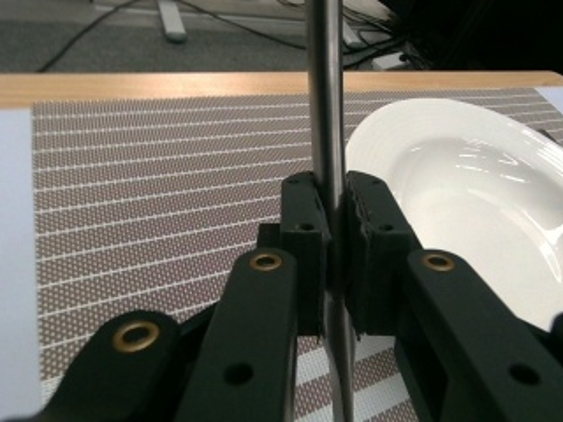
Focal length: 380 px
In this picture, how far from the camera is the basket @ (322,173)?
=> I can't spot any basket.
How far is pixel (532,306) from me, looking through this camera?
=> Roughly 20.4 centimeters.
